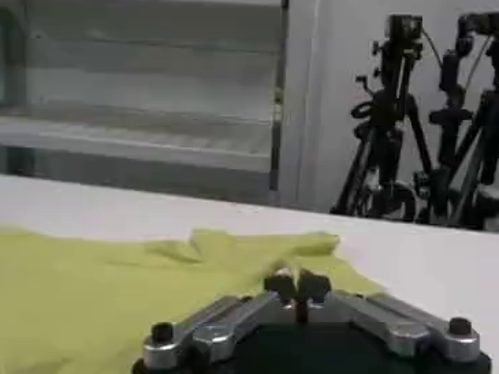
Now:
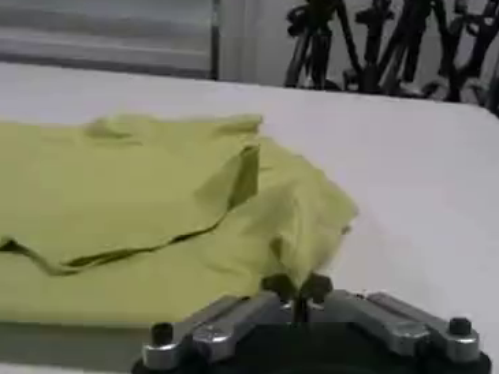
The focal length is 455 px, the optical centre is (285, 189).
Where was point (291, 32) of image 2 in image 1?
[357, 133]
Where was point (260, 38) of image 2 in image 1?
[322, 133]
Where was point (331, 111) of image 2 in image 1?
[420, 255]
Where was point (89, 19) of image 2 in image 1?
[151, 115]
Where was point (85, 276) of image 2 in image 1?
out of view
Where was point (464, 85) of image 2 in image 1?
out of view
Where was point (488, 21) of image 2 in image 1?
out of view
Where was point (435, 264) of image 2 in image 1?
out of view
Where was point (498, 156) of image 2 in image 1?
out of view
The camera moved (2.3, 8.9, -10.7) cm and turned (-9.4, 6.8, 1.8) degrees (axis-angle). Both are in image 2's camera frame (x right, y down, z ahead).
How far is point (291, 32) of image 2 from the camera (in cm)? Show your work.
In image 1: (357, 133)
Lens distortion: small
With the camera's turn undone = (357, 133) rotated by (9.4, -6.8, -1.8) degrees = (301, 55)
Shift in y = 55 - 32 = 23 px
Pixels from centre = 55 - 189 = -134 px
Depth = (focal length · move down - pixels from centre · move ahead) / shift = (455 · 8.9 - (-134) · (-10.7)) / 23 = (4049.5 - 1433.8) / 23 = 2615.7 / 23 = 113.7 cm
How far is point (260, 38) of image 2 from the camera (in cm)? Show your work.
In image 1: (322, 133)
Lens distortion: small
With the camera's turn undone = (322, 133) rotated by (9.4, -6.8, -1.8) degrees = (265, 55)
Shift in y = 55 - 38 = 17 px
Pixels from centre = 55 - 189 = -134 px
Depth = (focal length · move down - pixels from centre · move ahead) / shift = (455 · 8.9 - (-134) · (-10.7)) / 17 = (4049.5 - 1433.8) / 17 = 2615.7 / 17 = 153.9 cm
